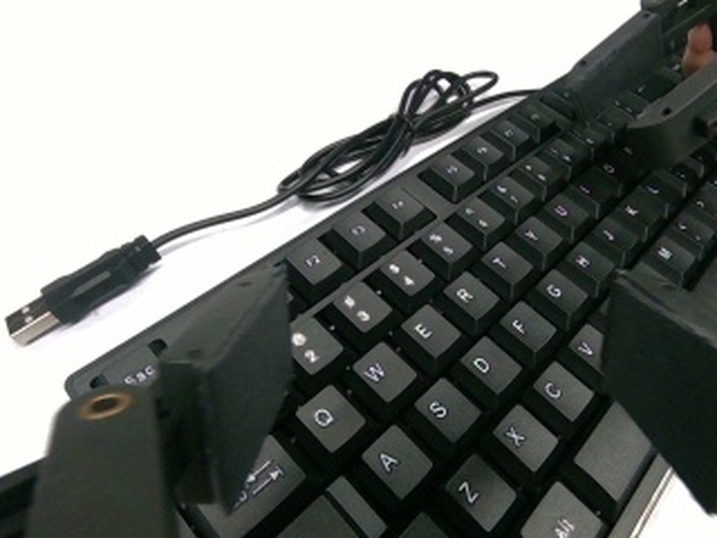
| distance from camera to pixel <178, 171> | 0.207 metres. |
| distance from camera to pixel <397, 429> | 0.123 metres. |
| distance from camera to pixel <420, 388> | 0.134 metres. |
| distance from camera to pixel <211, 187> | 0.202 metres. |
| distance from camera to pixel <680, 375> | 0.071 metres. |
